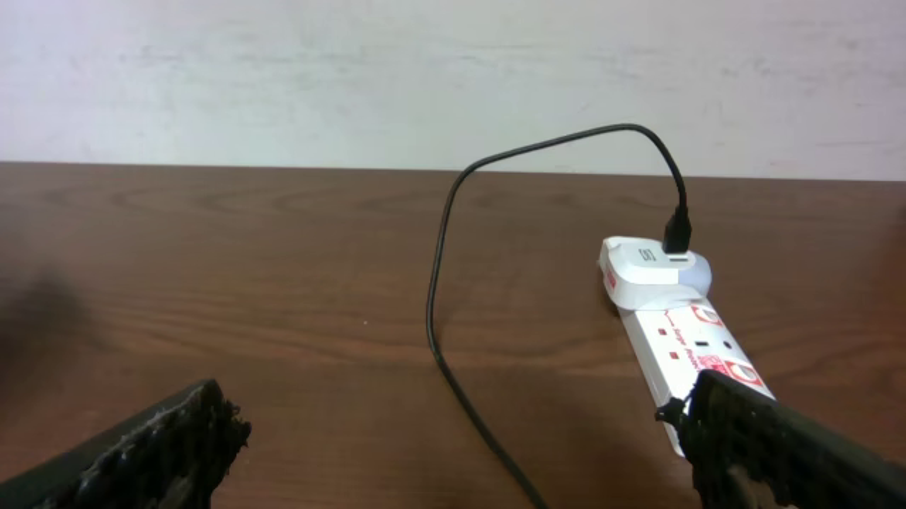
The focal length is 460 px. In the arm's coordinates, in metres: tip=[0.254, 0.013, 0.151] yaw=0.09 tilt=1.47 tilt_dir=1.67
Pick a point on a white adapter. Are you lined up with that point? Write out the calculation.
White adapter: pixel (656, 282)
Where the gripper would land if it went straight down: below the picture
Error right in the picture: about 0.139 m
Error up in the picture: about 0.200 m
Picture right, in the arm's axes = (cos(yaw), sin(yaw)) = (cos(0.09), sin(0.09)) = (0.996, 0.090)
Picture up, in the arm's axes = (-sin(yaw), cos(yaw)) = (-0.090, 0.996)
Move = error right * picture right + error up * picture up = 0.139 * (0.996, 0.090) + 0.200 * (-0.090, 0.996) = (0.120, 0.212) m
Goal = tip + move = (0.254, 0.013) + (0.120, 0.212) = (0.374, 0.225) m
Length of the move = sqrt(0.120^2 + 0.212^2) = 0.244 m
Lined up (within 0.02 m)? 0.244 >= 0.02, so no
